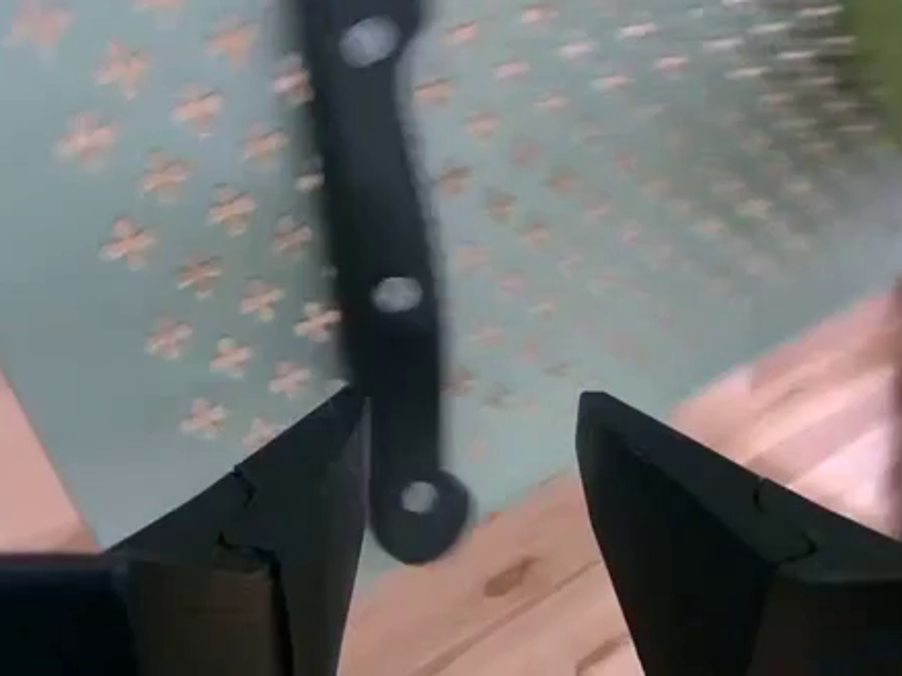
Operator: If the gripper were to line up with the black knife at (x=374, y=288), would it shift left or right?
Robot: Left
Operator: In the eye-in-hand camera, how far vertically is the black knife at (x=374, y=288) from the gripper's approach line, in cm?
Robot: 2.0 centimeters up
Operator: Estimate the camera's range to the black knife at (x=374, y=288). Give it in cm.
Robot: 11.5 centimeters
